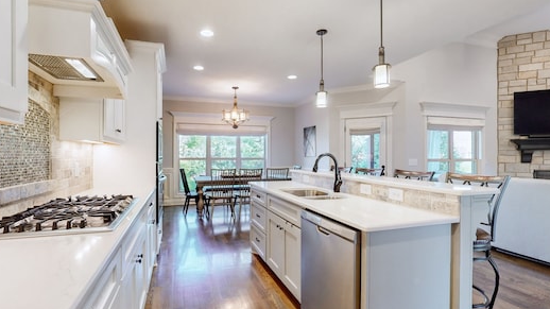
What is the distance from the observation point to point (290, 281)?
223 centimetres

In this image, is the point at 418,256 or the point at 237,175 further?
the point at 237,175

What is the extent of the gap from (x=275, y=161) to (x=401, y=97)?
10.9 feet

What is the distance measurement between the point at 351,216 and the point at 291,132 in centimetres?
576

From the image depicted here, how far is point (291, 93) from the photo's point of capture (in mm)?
5975

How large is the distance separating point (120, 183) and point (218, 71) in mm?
2392

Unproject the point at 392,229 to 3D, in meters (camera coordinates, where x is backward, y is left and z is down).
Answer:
(-1.48, -0.62, 0.40)

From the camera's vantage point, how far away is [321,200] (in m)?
2.10

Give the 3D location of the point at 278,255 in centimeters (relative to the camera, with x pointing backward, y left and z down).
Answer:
(-245, -2, 92)

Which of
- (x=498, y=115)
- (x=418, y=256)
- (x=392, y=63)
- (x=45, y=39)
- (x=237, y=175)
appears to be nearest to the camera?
(x=45, y=39)

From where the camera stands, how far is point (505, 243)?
11.0 ft

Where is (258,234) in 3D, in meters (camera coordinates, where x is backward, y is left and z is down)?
(-2.98, 0.20, 0.89)

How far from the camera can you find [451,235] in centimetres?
163

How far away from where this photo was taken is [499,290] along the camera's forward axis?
8.30ft

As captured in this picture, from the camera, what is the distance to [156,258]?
9.74ft

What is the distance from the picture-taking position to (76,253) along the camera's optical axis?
90 cm

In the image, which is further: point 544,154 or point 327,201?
point 544,154

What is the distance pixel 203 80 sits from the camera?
4.71 meters

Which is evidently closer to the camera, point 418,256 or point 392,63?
point 418,256

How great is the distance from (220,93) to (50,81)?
4317 millimetres

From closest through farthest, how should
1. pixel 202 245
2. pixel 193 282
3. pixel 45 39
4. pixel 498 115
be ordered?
pixel 45 39
pixel 193 282
pixel 202 245
pixel 498 115

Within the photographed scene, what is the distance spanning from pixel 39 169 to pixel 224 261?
2.03 meters

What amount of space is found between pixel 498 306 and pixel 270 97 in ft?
16.9
